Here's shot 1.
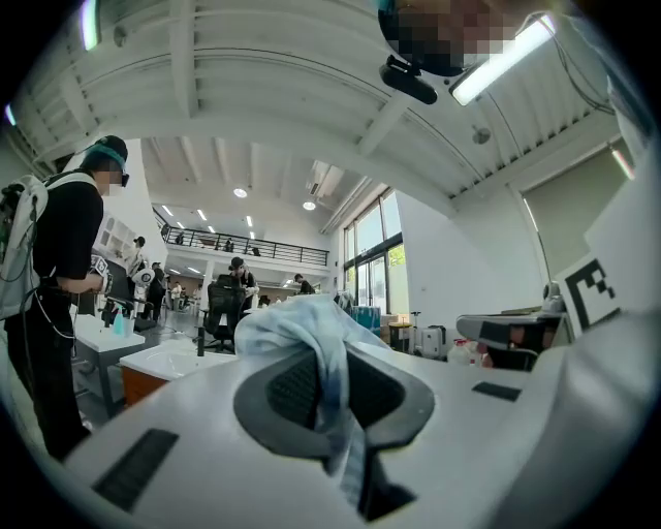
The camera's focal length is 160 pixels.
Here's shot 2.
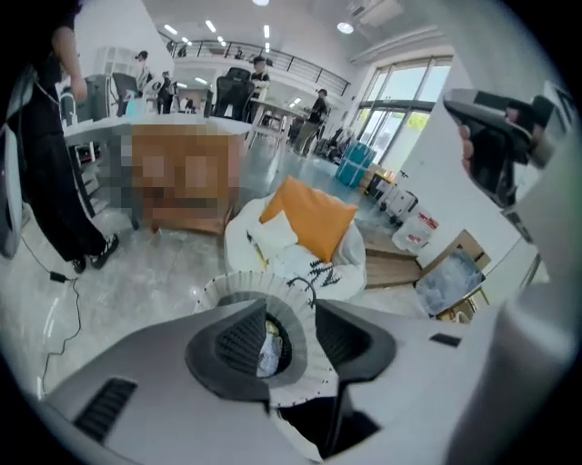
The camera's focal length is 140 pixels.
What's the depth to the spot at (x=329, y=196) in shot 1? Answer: 635 cm.
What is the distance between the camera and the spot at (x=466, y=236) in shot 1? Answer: 210 cm.
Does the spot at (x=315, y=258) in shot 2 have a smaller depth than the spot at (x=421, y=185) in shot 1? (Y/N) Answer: Y.
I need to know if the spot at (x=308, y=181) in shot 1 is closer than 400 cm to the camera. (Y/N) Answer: N.
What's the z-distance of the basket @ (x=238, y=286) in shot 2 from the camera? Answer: 47 cm.
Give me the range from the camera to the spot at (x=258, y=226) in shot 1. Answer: 651 cm.
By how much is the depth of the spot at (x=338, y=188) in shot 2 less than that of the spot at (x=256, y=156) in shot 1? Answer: 246 cm.
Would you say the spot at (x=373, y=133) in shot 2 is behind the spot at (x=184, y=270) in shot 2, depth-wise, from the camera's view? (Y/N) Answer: Y.
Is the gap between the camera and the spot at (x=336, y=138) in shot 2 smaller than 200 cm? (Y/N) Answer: N.
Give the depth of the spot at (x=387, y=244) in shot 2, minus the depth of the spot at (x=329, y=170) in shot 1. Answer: -336 cm.
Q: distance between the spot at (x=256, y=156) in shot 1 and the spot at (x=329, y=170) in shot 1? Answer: 281 cm.
